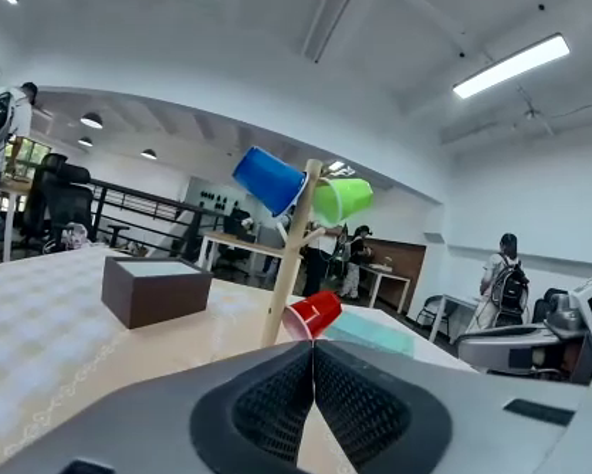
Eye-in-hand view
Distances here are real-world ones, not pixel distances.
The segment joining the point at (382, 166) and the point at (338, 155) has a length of 2.7 feet.
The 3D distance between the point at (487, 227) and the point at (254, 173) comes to 13.6 feet.
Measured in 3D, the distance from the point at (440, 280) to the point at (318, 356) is 14.5 feet.
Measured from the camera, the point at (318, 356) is 0.3 feet away.
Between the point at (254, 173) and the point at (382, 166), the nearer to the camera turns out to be the point at (254, 173).
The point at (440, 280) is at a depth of 11.6 feet.
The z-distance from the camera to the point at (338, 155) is 10.3 feet.
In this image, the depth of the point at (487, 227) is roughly 9.3 feet.
